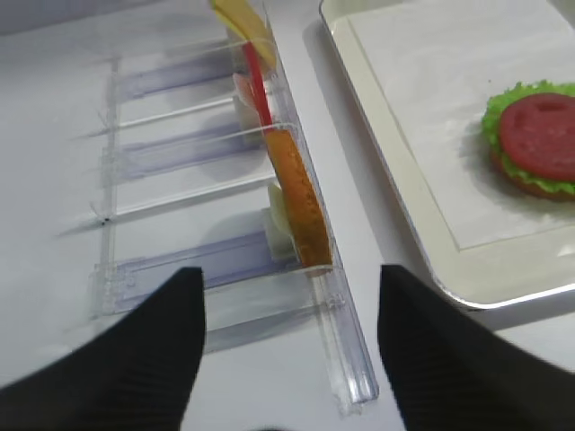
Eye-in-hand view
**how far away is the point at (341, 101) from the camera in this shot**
424 mm

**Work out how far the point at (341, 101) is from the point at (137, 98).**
212 mm

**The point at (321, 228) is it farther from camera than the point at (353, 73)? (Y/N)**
N

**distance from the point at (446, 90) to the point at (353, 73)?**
90 mm

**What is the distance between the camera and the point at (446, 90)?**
409 mm

